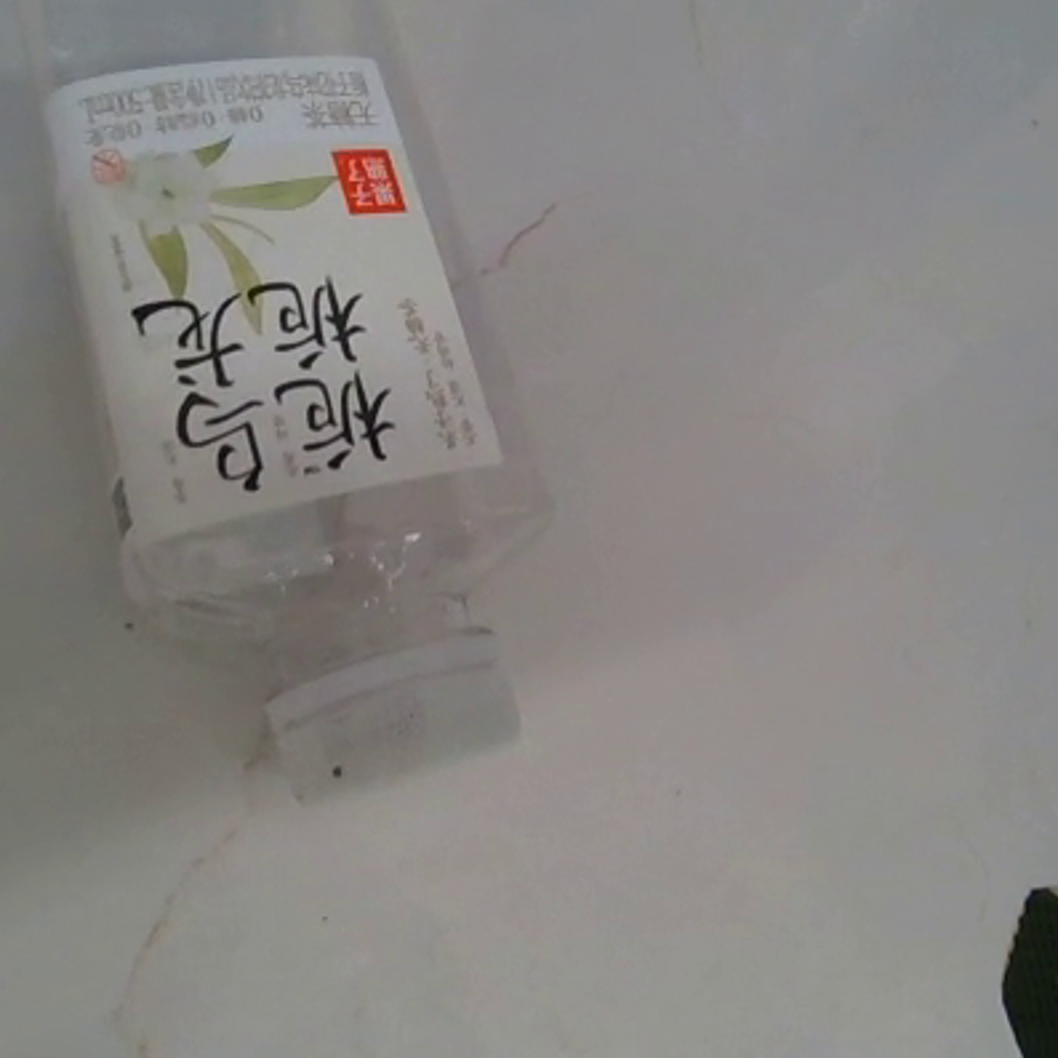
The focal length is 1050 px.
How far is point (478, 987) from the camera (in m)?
0.191
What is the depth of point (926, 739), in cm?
23.4
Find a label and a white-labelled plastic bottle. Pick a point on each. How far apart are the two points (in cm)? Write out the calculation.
Label: pixel (281, 342), depth: about 16.6 cm
White-labelled plastic bottle: pixel (350, 582), depth: about 16.8 cm
Gap in the image plane: about 4.0 cm
Depth gap = 16.8 - 16.6 = 0.2 cm
Straight-line distance = sqrt(gap in the image plane^2 + depth gap^2) = sqrt(4.0^2 + 0.2^2) = 4.0 cm
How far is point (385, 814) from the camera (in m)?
0.196
